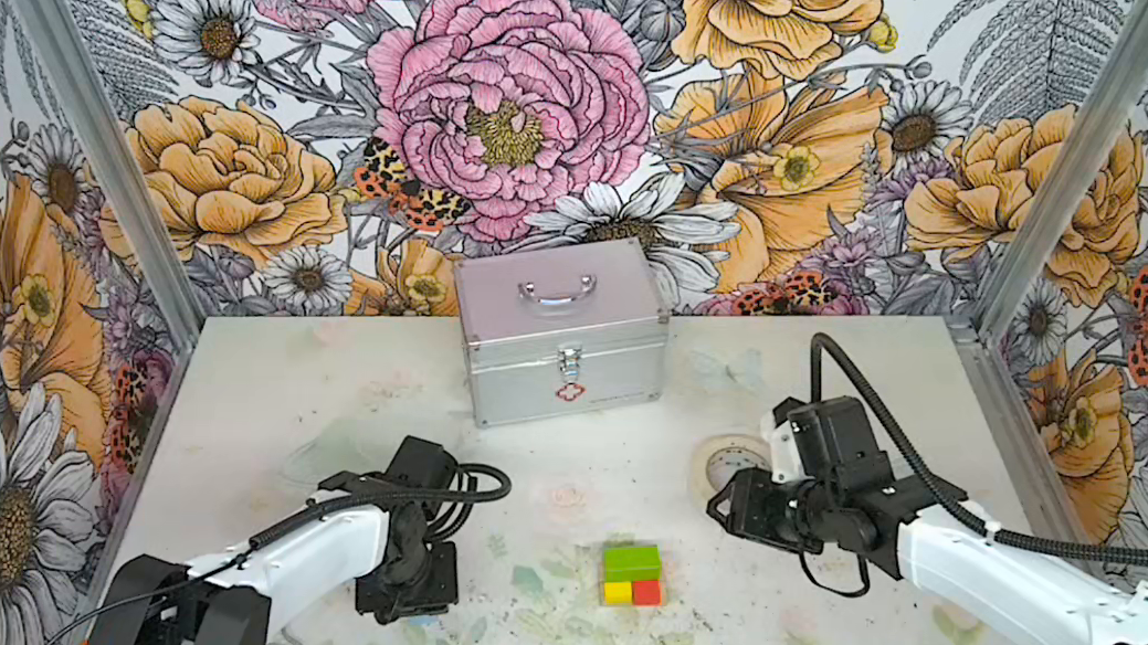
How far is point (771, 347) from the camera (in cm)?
122.1
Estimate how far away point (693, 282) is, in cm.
122.6
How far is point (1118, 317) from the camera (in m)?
1.01
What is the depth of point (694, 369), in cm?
118.3
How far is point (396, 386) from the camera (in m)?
1.15
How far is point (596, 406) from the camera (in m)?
1.12
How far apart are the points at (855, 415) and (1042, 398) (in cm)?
62.8
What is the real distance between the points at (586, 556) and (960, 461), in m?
0.51
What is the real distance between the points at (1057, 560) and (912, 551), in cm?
9.5
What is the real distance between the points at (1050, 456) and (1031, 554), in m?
0.69
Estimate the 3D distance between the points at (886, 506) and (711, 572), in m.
0.37
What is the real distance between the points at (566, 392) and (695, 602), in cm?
31.1
